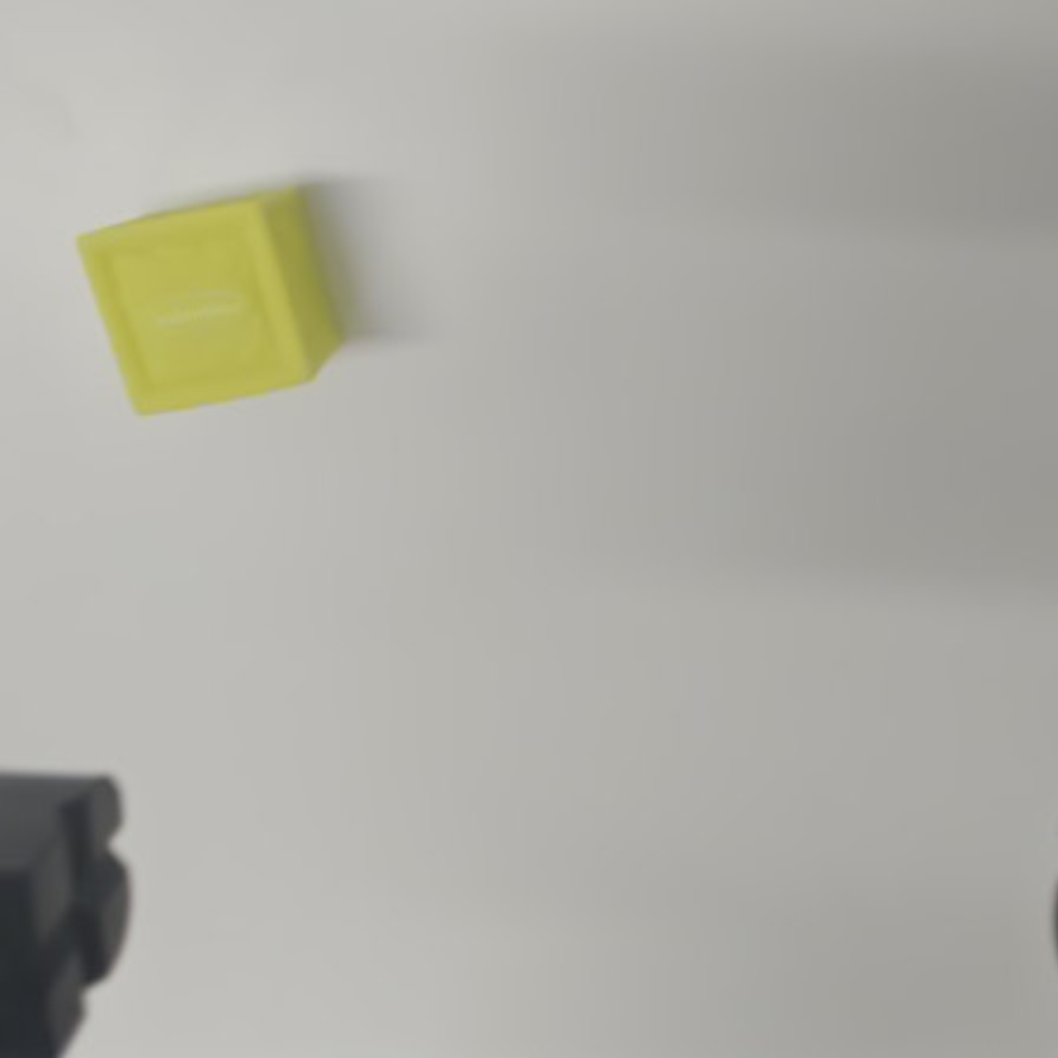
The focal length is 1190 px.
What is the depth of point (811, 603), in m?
0.445
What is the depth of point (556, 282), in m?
0.403
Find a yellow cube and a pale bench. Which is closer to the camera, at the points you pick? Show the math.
Yellow cube: at (213, 298), depth ≈ 35.4 cm
Pale bench: at (773, 513), depth ≈ 43.3 cm
Comparison: 35.4 < 43.3
Closer: yellow cube
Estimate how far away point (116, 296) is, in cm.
35.4
